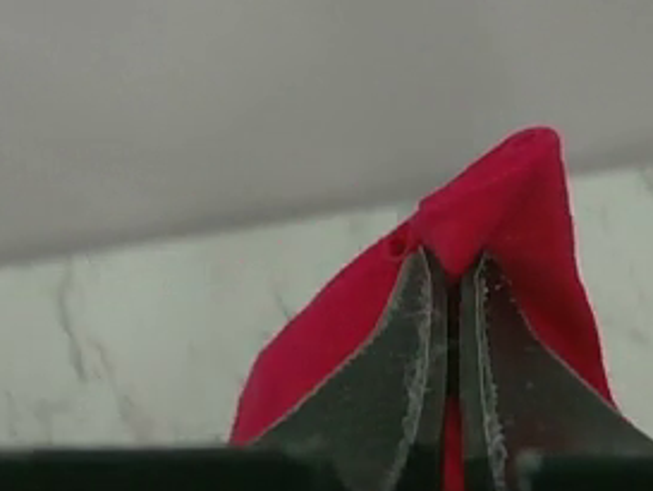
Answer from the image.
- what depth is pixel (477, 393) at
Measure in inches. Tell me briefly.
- The estimated depth of pixel (477, 393) from the camera is 3.6 in.
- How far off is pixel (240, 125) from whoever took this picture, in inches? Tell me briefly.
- The range from the camera to pixel (240, 125) is 23.7 in.
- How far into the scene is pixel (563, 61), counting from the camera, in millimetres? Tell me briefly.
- The z-distance from the camera to pixel (563, 61) is 547 mm.
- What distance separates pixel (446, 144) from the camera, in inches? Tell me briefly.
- Pixel (446, 144) sits 24.3 in from the camera.
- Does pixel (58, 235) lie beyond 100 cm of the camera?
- nope
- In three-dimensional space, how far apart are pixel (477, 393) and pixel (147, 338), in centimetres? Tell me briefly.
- From pixel (477, 393) to pixel (147, 338) it is 58.7 cm.
